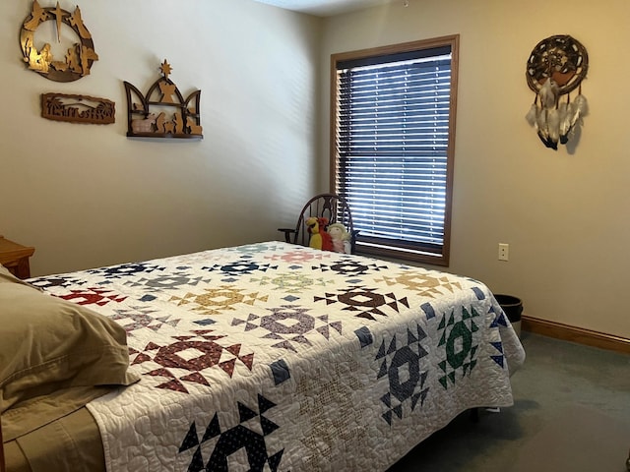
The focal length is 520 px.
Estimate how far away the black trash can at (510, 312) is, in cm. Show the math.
Edges: (494, 294), (520, 337)
Physical size ≈ 30.8 cm
Size in the image = sqrt((520 - 494)^2 + (337 - 294)^2) = 50 px
Distance = focal length * physical size / size in the image = 520 * 30.8 / 50 = 320.3 cm
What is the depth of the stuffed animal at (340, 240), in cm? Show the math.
Edges: (335, 222), (345, 253)
Physical size ≈ 24.6 cm
Size in the image = sqrt((345 - 335)^2 + (253 - 222)^2) = 33 px
Distance = focal length * physical size / size in the image = 520 * 24.6 / 33 = 387.6 cm
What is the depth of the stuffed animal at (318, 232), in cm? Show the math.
Edges: (317, 217), (322, 250)
Physical size ≈ 24.6 cm
Size in the image = sqrt((322 - 317)^2 + (250 - 217)^2) = 33 px
Distance = focal length * physical size / size in the image = 520 * 24.6 / 33 = 387.6 cm
